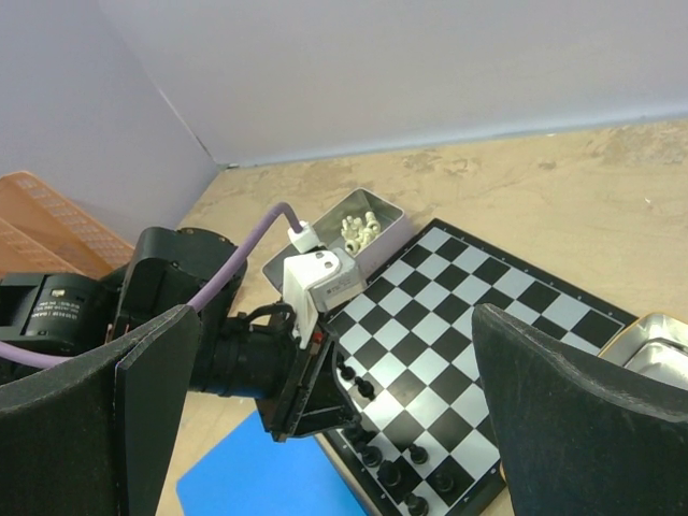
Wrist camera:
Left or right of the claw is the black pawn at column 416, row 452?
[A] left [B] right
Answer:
[B] right
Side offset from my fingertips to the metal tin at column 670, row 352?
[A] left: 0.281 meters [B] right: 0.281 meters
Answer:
[B] right: 0.281 meters
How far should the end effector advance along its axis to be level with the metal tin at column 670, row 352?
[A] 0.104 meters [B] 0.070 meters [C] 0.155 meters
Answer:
[A] 0.104 meters
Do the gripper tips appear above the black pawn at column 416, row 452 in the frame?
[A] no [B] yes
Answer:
[B] yes
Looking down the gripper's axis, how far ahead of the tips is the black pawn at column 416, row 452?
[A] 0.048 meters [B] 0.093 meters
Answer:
[A] 0.048 meters
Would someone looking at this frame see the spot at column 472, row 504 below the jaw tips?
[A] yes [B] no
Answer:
[A] yes
